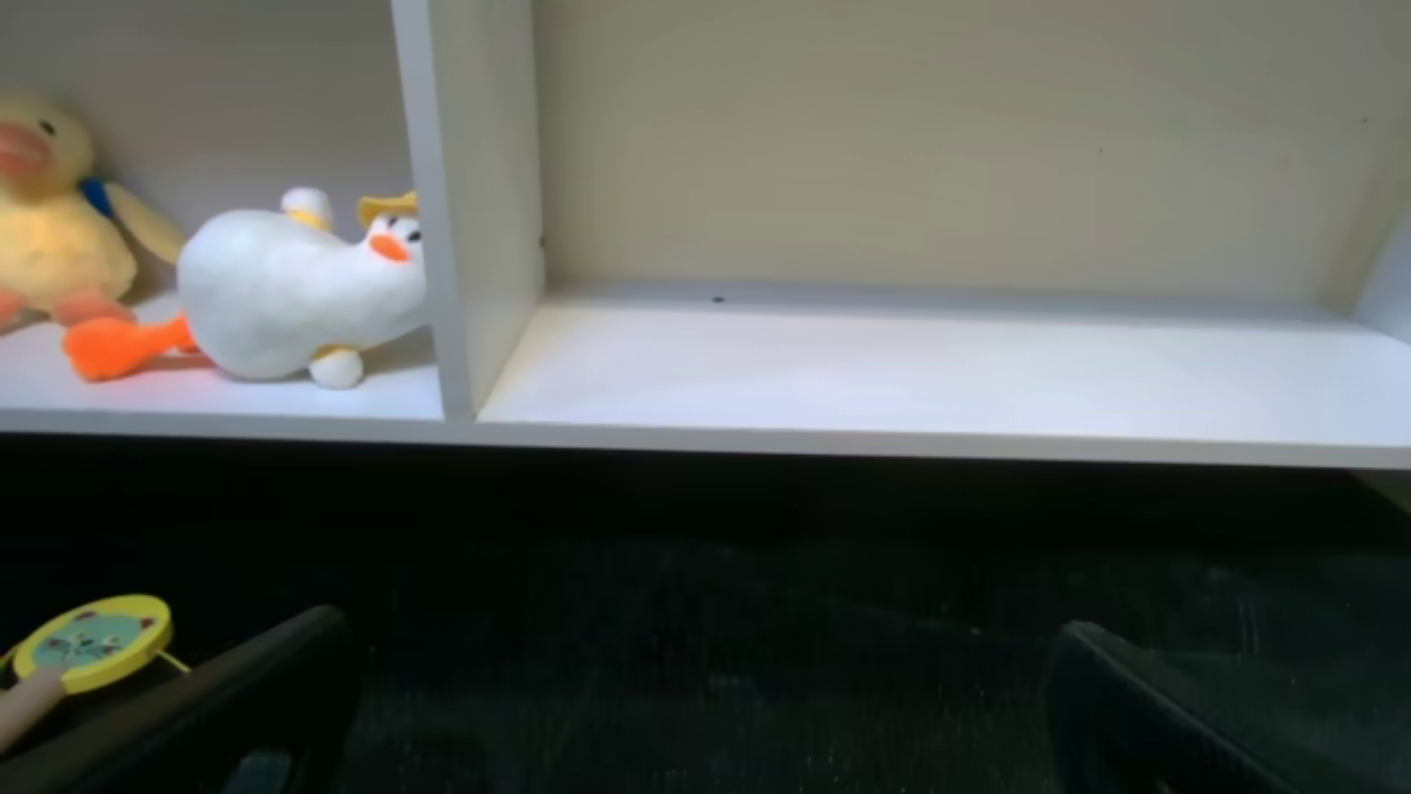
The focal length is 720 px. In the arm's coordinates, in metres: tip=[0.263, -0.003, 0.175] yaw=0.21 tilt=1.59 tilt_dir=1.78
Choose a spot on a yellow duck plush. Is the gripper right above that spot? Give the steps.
Yellow duck plush: at (67, 256)
Spot straight below the gripper: below the image
Error right in the image ≈ -0.341 m
Error up in the image ≈ 0.290 m
Image right, in the arm's axes = (cos(yaw), sin(yaw)) = (cos(0.21), sin(0.21)) = (0.978, 0.208)
Image up, in the arm's axes = (-sin(yaw), cos(yaw)) = (-0.208, 0.978)
Move = error right × image right + error up × image up = -0.341 × (0.978, 0.208) + 0.290 × (-0.208, 0.978) = (-0.394, 0.213) m
Target = tip + move = (0.263, -0.003) + (-0.394, 0.213) = (-0.131, 0.210) m
Length of the move = √((-0.394)² + 0.213²) = 0.448 m
Lined up (within 0.02 m)? 0.448 ≥ 0.02, so no
